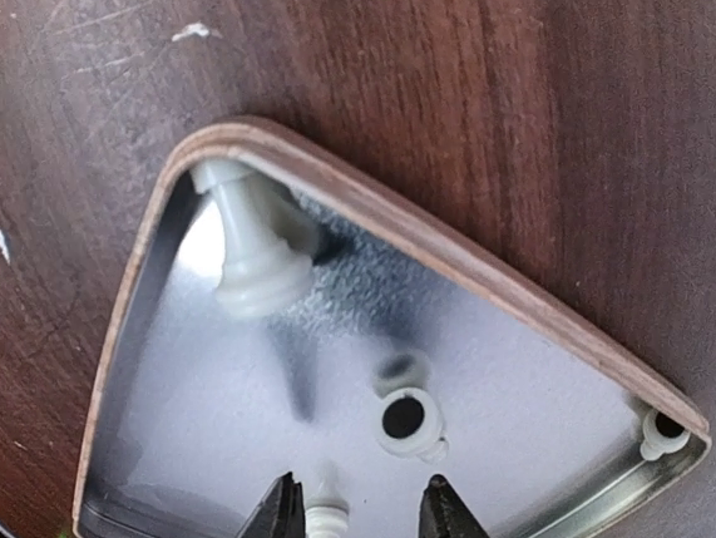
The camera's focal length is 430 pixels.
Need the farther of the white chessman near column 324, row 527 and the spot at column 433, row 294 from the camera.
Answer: The white chessman near column 324, row 527.
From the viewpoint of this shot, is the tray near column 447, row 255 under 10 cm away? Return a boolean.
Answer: True
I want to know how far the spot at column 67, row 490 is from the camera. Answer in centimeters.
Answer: Roughly 13.1 cm.
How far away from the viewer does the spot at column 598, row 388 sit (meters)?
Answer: Roughly 0.100 m.
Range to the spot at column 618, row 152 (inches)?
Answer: Roughly 2.8 in.
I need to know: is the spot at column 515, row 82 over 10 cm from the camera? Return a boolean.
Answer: False
